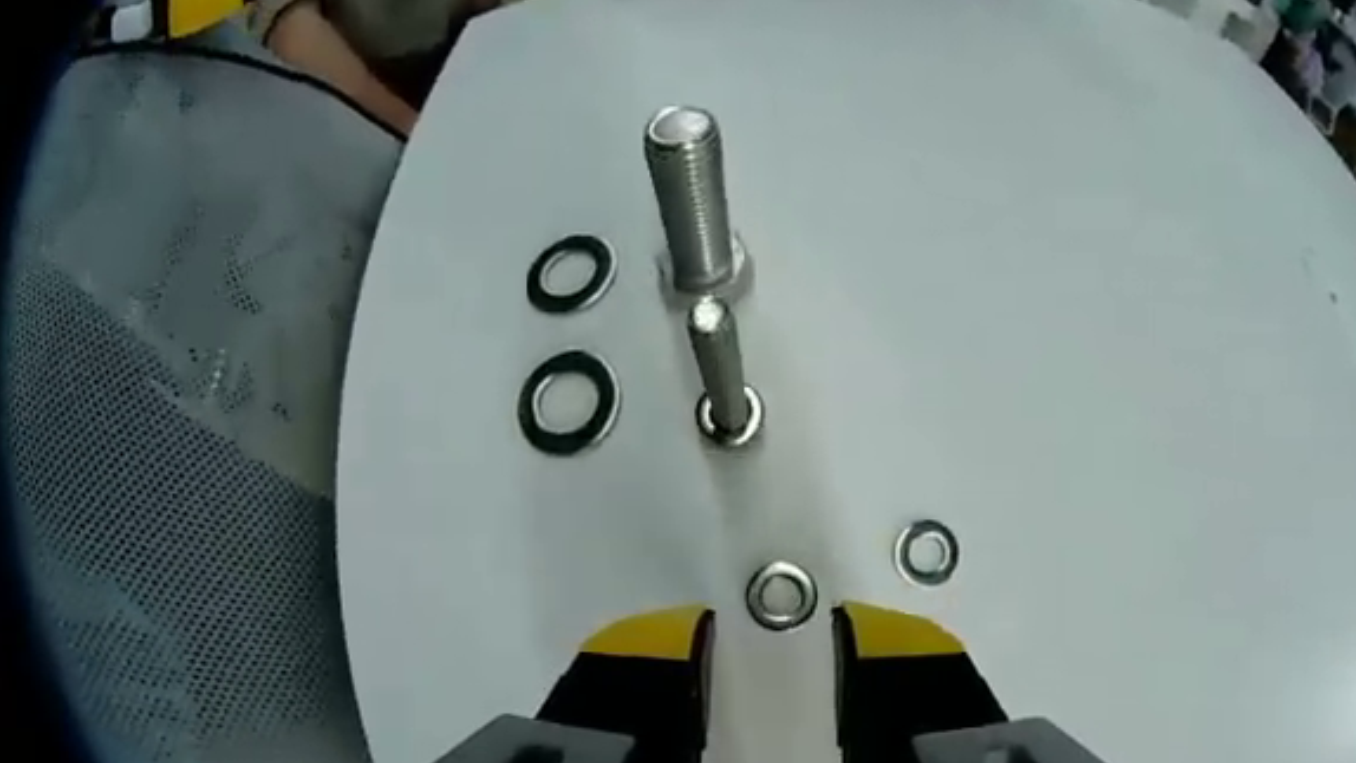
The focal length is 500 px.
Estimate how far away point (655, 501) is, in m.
0.138
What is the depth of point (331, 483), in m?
0.154
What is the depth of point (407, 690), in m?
0.111
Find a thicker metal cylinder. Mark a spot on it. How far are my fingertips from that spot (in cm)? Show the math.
Where the fingertips would meet: pixel (794, 592), depth ~ 12.8 cm
Thicker metal cylinder: pixel (681, 140), depth ~ 10.7 cm
Ahead = object depth - fingertip depth = 10.7 - 12.8 = -2.1 cm
Right of the fingertips ~ -2.8 cm
Down from the fingertips ~ -11.4 cm
Total distance = sqrt(ahead**2 + right**2 + down**2) = sqrt((-2.1)**2 + (-2.8)**2 + (-11.4)**2) = 11.9 cm
